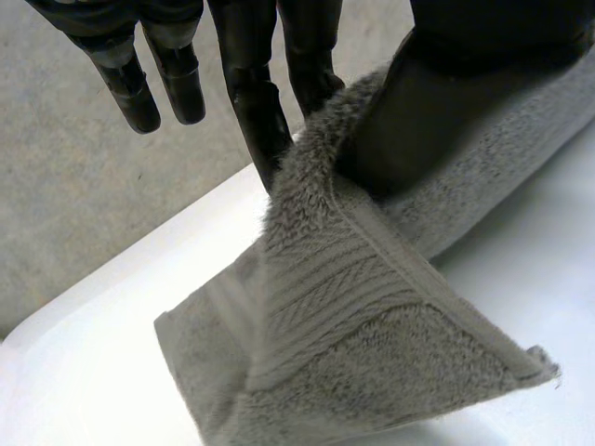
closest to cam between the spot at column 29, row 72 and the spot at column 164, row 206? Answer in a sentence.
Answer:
Between the spot at column 29, row 72 and the spot at column 164, row 206, the one that comes first in depth is the spot at column 29, row 72.
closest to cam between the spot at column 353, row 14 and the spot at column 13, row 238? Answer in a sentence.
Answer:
Between the spot at column 353, row 14 and the spot at column 13, row 238, the one that comes first in depth is the spot at column 13, row 238.
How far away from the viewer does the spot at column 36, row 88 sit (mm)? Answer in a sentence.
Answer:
Relative to the camera, the spot at column 36, row 88 sits at a depth of 589 millimeters.
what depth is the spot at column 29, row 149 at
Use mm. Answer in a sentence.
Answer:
The spot at column 29, row 149 lies at roughly 603 millimeters from the camera.
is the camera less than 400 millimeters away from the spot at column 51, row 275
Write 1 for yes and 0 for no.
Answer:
0
